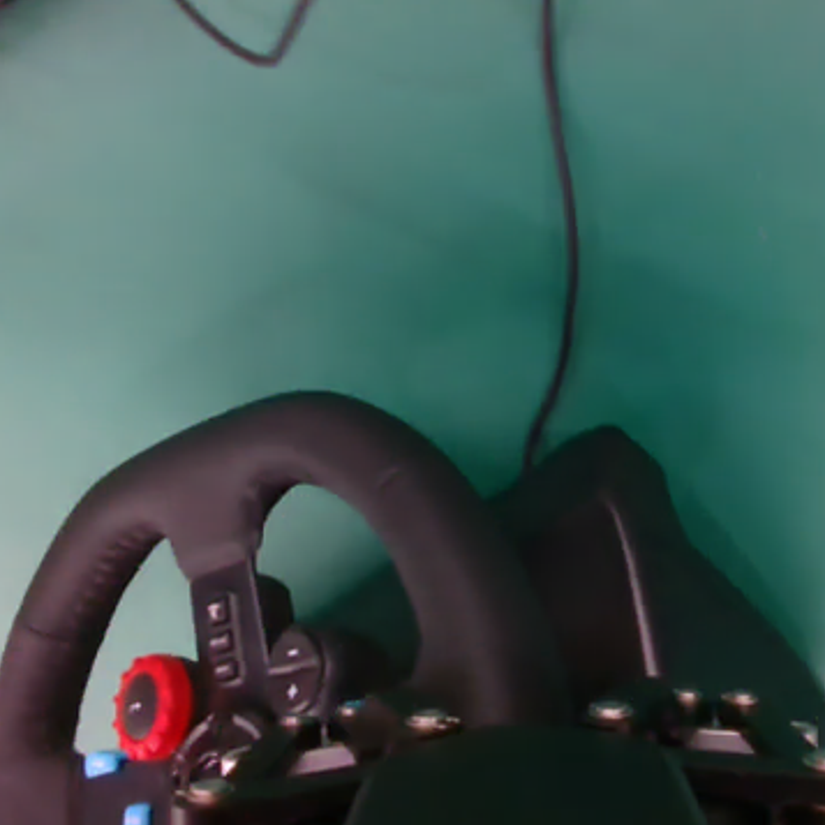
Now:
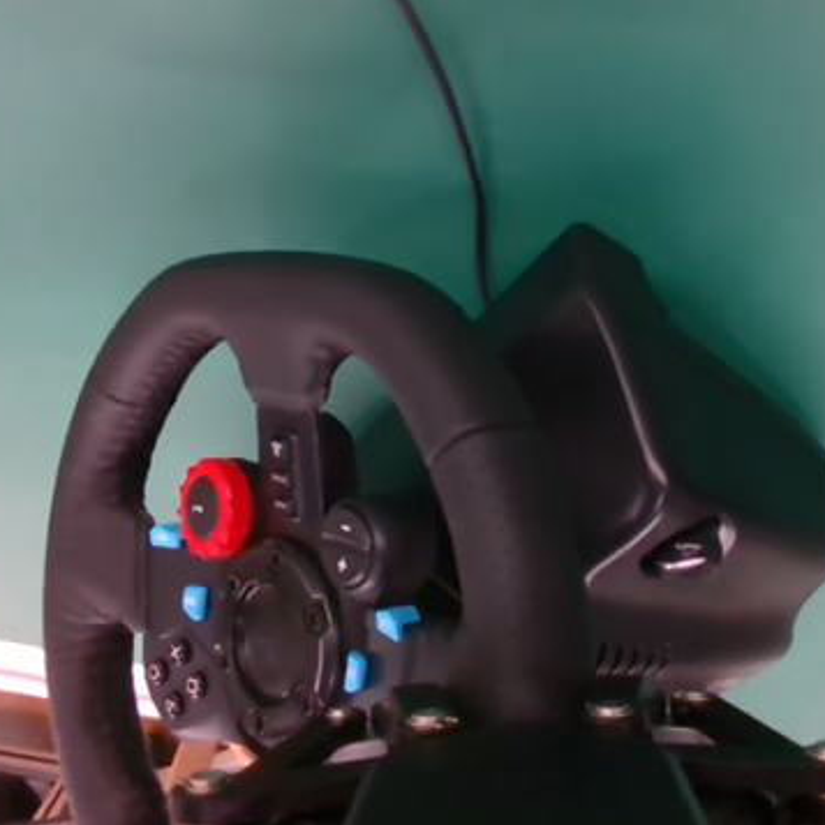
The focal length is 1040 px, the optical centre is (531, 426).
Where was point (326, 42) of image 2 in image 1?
[500, 217]
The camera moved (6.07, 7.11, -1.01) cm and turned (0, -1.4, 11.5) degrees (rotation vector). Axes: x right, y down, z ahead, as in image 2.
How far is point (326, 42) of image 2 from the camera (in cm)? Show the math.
Same point in image 1: (500, 217)
Lens distortion: small
Corrected for the turn = (500, 217) rotated by (0, 1.4, -11.5) degrees = (484, 225)
Disparity in y = 225 - 42 = 183 px
Pixels from centre = 225 - 426 = -201 px
Depth = (focal length * move down - pixels from centre * move ahead) / disparity = (1040 * 7.11 - (-201) * (-1.01)) / 183 = (7394.4 - 203.01) / 183 = 7191.39 / 183 = 39.3 cm
